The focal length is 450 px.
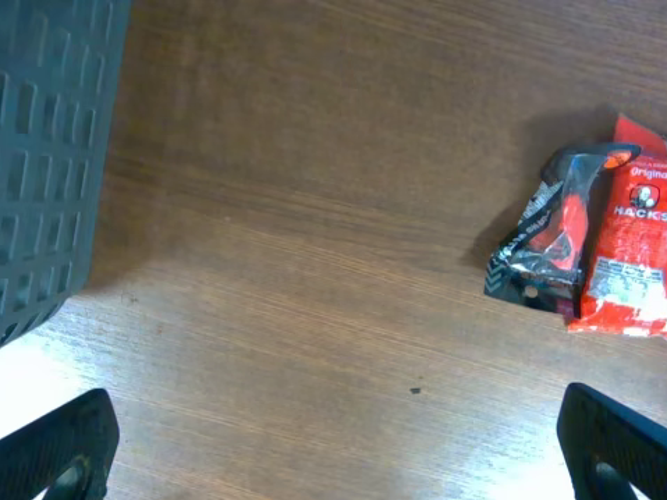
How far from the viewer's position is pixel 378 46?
349 millimetres

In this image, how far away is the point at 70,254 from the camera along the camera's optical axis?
342 millimetres

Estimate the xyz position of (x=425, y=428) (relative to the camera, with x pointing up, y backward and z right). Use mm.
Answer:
(-148, -372, 76)

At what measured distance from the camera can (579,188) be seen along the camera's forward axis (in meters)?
0.326

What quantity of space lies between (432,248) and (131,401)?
11.20 inches

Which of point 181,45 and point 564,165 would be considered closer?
point 564,165

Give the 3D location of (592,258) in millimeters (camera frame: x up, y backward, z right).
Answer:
(-6, -334, 195)

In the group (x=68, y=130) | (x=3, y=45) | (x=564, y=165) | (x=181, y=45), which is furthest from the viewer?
(x=181, y=45)

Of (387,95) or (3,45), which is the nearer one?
(3,45)

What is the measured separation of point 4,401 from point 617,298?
509 mm

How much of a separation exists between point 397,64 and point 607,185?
0.184 meters

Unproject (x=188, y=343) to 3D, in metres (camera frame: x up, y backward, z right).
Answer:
(-0.078, -0.379, -0.121)

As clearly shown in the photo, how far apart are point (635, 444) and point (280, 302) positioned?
0.313m

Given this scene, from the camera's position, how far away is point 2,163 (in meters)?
0.244

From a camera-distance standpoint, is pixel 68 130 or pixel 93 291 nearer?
pixel 68 130

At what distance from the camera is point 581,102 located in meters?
0.342

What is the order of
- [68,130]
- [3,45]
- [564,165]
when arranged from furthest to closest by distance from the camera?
[564,165] > [68,130] > [3,45]

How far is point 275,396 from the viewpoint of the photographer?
378 mm

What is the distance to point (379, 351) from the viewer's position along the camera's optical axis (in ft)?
1.210

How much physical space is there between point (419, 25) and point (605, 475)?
0.342 metres

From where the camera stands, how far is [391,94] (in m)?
0.352

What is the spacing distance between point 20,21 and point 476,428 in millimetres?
408

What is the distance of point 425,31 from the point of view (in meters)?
0.346
